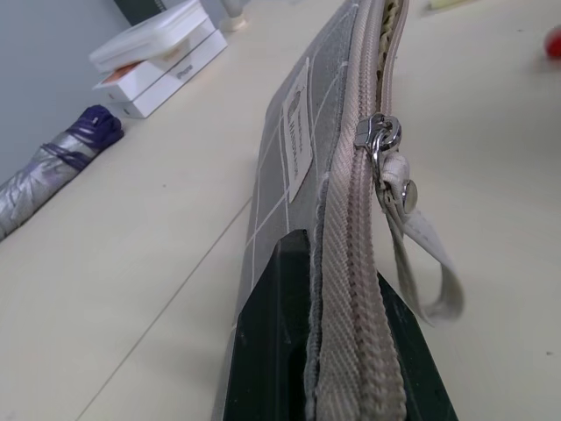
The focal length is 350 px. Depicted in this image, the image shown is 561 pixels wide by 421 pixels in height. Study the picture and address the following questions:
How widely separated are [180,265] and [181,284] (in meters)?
0.017

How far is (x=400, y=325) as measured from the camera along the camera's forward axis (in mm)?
63

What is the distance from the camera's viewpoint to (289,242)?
7.9cm

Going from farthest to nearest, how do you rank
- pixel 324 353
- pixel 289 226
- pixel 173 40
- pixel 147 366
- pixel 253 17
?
pixel 253 17 → pixel 173 40 → pixel 147 366 → pixel 289 226 → pixel 324 353

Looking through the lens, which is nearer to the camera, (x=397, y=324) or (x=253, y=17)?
(x=397, y=324)

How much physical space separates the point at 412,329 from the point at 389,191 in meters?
0.029

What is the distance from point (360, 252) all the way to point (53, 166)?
0.471 m

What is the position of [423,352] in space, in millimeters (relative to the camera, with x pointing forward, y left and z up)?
(61, -25, -25)

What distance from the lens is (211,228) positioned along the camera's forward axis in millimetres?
233

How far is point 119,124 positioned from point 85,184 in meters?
0.103

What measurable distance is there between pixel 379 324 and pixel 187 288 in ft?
0.530

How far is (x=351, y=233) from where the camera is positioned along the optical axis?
0.222 ft

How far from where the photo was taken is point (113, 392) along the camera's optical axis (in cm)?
17.4

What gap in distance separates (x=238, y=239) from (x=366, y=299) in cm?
15.6

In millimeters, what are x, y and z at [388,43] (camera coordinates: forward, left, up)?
(103, -33, 51)

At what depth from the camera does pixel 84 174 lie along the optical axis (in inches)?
17.40

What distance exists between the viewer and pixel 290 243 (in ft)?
0.259

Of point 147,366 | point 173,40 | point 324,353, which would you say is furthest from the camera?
point 173,40

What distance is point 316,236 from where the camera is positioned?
71mm

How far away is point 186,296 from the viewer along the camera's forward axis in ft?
0.655

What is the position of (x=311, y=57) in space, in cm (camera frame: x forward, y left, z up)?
(13.9, -1.3, 6.2)

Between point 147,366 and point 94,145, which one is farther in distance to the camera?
point 94,145

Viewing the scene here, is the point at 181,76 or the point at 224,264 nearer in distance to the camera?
the point at 224,264
